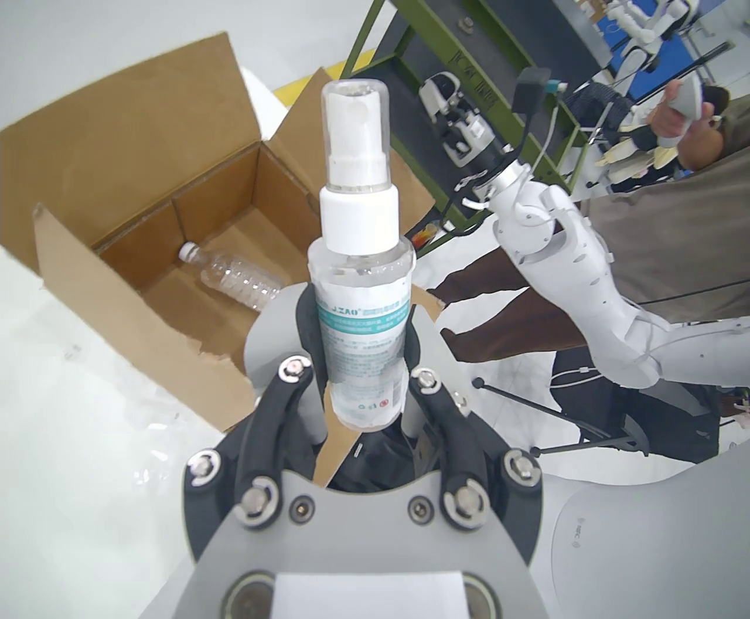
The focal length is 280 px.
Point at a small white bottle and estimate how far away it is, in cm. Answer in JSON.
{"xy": [360, 265], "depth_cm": 9.8}
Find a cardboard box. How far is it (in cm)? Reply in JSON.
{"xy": [154, 157], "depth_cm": 28.5}
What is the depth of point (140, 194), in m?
0.288
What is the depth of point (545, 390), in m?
1.713
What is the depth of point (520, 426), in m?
1.545
